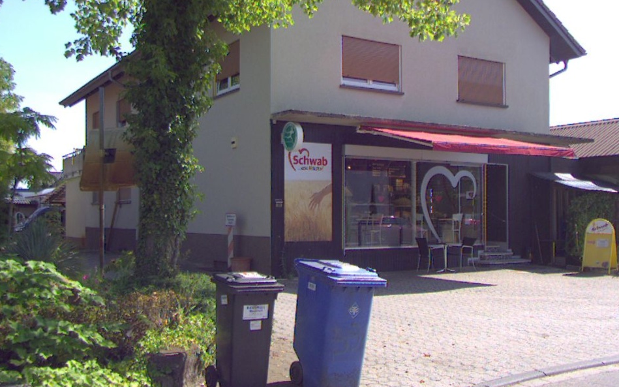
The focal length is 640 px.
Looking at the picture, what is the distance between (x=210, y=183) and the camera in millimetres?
17342

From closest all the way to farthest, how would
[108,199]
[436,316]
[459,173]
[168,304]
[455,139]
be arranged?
[168,304], [436,316], [455,139], [459,173], [108,199]

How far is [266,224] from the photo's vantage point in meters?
14.8

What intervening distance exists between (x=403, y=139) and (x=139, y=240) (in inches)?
403

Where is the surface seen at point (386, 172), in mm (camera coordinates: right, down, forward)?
(2744, -724, 23765)

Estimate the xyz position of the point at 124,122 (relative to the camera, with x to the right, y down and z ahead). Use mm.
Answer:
(-2571, -949, 8721)

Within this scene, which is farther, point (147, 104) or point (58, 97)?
point (58, 97)

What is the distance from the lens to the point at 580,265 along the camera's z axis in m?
17.9

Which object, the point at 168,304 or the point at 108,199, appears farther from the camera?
the point at 108,199

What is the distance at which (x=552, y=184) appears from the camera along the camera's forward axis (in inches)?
843

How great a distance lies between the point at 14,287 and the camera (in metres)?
5.36

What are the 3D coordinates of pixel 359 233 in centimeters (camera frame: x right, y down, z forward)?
(130, 104, 1756)

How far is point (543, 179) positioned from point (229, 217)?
399 inches

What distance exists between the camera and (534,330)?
8803 millimetres

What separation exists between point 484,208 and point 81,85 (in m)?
16.1

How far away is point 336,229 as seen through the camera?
1592 cm

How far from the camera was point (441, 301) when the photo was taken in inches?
444

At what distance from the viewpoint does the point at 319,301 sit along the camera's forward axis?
5.43 metres

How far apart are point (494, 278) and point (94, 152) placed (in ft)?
31.0

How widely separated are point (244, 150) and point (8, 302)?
1107 centimetres

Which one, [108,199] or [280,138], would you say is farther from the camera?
[108,199]

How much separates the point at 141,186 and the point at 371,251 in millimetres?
9308

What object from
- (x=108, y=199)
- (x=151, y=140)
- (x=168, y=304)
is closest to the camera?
(x=168, y=304)
